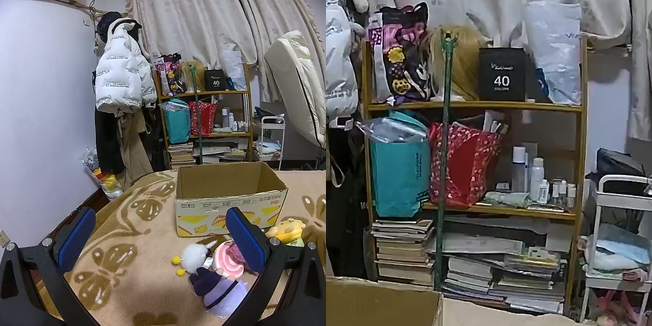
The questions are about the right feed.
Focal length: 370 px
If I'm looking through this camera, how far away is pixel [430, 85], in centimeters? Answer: 119.9 centimeters
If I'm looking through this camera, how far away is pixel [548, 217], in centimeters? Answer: 111.5 centimeters
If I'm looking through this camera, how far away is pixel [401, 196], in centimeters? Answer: 112.8 centimeters
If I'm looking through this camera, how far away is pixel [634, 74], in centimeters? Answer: 118.6 centimeters
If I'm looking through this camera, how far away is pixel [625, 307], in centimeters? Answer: 119.4 centimeters
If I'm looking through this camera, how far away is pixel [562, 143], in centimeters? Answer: 133.2 centimeters
